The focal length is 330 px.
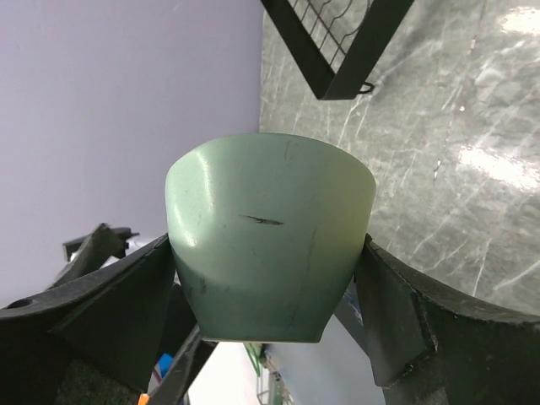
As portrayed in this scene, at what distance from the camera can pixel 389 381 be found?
9.3 cm

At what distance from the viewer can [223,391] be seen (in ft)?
8.003

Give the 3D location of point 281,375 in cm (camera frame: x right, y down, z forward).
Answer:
(1.4, 47.0, 88.5)

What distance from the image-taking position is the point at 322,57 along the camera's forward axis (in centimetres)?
46.2

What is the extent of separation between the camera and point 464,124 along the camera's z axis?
314 mm

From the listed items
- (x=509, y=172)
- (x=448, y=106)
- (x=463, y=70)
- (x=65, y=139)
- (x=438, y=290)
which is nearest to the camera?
(x=438, y=290)

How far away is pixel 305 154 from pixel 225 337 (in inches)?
2.58

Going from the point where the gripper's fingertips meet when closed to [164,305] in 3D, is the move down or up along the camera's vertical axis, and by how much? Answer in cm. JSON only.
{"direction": "down", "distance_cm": 2.1}

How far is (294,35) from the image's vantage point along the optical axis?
47.8 cm

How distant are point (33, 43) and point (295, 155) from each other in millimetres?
714

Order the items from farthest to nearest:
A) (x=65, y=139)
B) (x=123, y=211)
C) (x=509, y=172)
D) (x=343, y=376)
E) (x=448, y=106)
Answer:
(x=123, y=211)
(x=65, y=139)
(x=343, y=376)
(x=448, y=106)
(x=509, y=172)

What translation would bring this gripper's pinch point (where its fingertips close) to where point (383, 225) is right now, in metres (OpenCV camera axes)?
(0.148, 0.015, 0.290)

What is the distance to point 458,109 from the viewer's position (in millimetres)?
318

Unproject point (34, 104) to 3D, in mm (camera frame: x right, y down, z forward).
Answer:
(-465, -185, 629)

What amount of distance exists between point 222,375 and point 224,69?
236.6cm

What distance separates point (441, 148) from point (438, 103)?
0.153ft

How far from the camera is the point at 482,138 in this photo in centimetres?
30.1

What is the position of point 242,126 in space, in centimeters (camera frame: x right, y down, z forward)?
(-8.3, -18.5, 82.2)

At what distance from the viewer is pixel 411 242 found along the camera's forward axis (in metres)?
0.399

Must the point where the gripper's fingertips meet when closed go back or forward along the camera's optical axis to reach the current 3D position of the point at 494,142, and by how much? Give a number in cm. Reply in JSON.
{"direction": "forward", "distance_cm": 14.2}

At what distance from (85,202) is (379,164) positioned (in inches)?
25.45

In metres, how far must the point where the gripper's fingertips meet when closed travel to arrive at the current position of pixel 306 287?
0.045

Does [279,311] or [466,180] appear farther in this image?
[466,180]

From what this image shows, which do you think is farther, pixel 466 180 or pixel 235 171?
pixel 466 180

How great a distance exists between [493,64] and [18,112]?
761mm

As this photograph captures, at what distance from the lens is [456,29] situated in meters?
0.308
